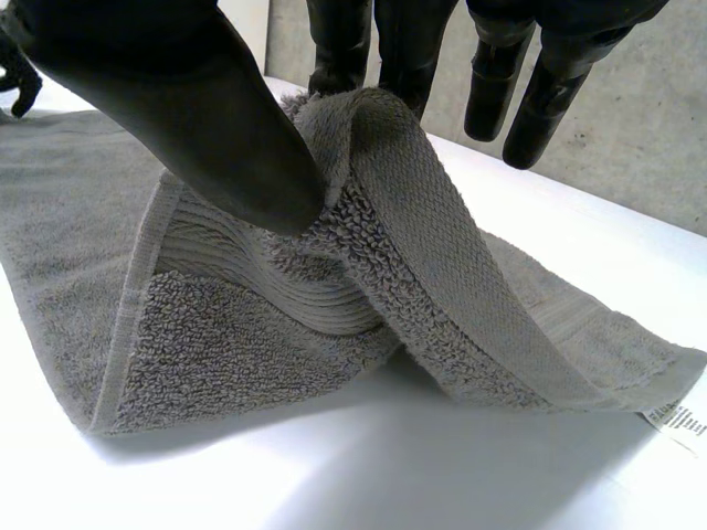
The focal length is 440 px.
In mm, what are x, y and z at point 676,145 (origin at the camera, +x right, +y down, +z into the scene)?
(450, -160, 593)

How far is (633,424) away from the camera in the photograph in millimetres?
239

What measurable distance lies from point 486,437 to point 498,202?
0.396m

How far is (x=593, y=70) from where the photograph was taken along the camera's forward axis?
24.99 inches

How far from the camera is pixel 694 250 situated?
535mm

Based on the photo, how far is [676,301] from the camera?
396 mm

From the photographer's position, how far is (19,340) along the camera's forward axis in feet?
0.710

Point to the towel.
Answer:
(442, 277)

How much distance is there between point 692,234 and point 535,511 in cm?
58.6

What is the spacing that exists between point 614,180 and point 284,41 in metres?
0.803

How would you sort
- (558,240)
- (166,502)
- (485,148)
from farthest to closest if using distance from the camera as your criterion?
(485,148), (558,240), (166,502)

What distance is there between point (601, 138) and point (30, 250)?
2.356 ft

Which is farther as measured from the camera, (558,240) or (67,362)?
(558,240)

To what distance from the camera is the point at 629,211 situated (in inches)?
25.17

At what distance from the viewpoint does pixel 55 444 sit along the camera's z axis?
0.176 metres

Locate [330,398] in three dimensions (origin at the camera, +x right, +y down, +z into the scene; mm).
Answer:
(-9, 67, 214)

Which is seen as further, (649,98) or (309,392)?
(649,98)

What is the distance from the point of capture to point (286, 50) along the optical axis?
106.0cm
